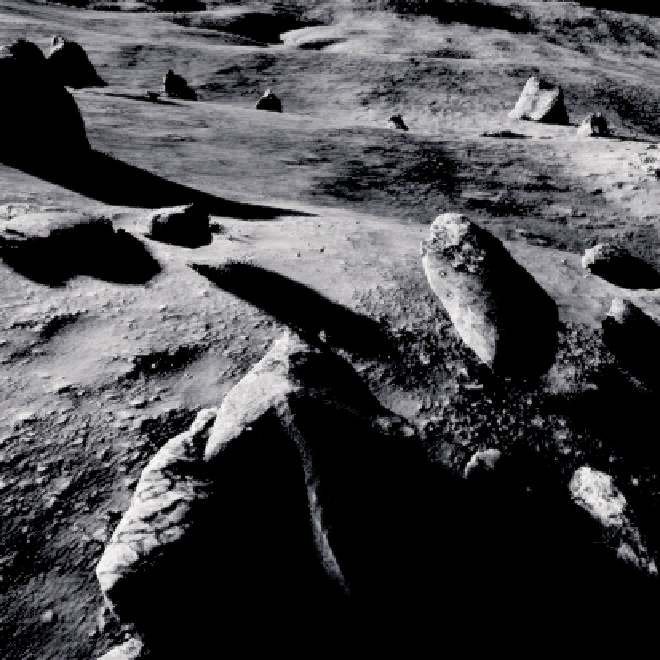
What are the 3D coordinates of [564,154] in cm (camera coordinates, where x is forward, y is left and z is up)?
(3232, -1406, 1054)

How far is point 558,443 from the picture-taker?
3.90 m

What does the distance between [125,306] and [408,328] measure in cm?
278

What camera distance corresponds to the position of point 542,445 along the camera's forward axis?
3.85m

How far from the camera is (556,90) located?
204 feet

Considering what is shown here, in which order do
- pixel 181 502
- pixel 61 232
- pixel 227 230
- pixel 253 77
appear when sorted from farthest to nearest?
1. pixel 253 77
2. pixel 227 230
3. pixel 61 232
4. pixel 181 502

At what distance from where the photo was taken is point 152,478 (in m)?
2.12

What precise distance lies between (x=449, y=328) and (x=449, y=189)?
15.3 m

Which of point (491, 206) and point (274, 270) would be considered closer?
point (274, 270)

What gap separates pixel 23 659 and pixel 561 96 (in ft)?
238

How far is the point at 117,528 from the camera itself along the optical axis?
2.04 metres

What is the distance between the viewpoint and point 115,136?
49.4 feet

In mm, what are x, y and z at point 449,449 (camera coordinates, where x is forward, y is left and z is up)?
(3537, -811, -827)

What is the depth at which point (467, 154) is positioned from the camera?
26.7m

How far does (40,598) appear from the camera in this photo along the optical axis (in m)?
2.11

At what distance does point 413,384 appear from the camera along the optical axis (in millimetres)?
4235

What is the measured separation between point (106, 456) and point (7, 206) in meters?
5.00

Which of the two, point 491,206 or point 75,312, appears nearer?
point 75,312

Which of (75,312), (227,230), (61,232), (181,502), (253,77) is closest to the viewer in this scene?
(181,502)

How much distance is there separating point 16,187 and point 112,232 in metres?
2.91

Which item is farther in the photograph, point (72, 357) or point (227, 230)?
point (227, 230)

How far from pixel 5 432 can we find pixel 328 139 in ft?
71.0

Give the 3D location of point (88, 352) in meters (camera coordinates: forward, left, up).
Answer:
(3.76, 1.84, -0.17)
